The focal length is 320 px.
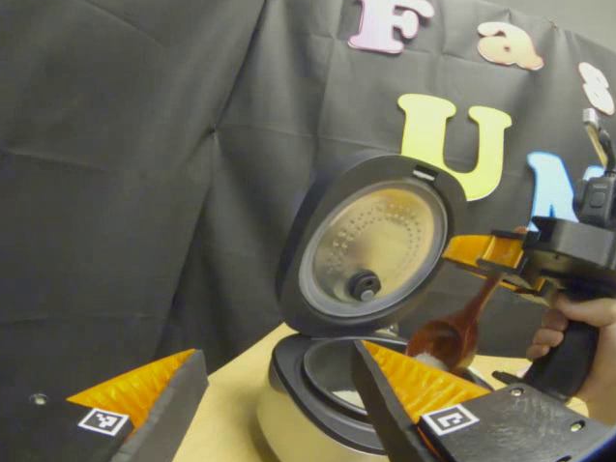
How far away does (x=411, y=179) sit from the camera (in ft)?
1.103

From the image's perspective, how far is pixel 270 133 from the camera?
86.3 centimetres

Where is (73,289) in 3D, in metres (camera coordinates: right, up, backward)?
(-0.482, -0.158, -0.503)

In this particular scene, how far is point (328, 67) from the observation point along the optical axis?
0.880 meters

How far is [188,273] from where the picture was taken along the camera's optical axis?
2.905 feet

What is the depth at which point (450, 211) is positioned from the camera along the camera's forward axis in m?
0.387

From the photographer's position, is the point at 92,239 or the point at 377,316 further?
the point at 92,239

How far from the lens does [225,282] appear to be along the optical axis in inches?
34.26

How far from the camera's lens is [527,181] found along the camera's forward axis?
75.7 cm

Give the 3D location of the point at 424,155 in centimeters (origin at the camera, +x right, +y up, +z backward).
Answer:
(33.9, 23.8, -82.1)

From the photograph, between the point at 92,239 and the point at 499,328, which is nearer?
the point at 92,239

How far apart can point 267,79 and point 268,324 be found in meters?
0.870

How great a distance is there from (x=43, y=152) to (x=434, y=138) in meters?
0.977

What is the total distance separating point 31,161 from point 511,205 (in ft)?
3.865

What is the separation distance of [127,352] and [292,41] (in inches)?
48.16

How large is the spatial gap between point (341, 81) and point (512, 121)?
1.896 feet

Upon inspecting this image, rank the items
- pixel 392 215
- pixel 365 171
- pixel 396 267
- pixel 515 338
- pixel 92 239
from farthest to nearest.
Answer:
pixel 515 338, pixel 92 239, pixel 396 267, pixel 392 215, pixel 365 171

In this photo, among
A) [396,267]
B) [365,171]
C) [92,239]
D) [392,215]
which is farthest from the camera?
[92,239]

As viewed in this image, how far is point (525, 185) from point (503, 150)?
0.454 ft

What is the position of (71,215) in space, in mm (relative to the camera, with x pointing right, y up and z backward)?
(-470, 22, -485)

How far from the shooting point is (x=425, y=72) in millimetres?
839

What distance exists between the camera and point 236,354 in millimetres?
900

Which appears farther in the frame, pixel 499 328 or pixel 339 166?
pixel 499 328
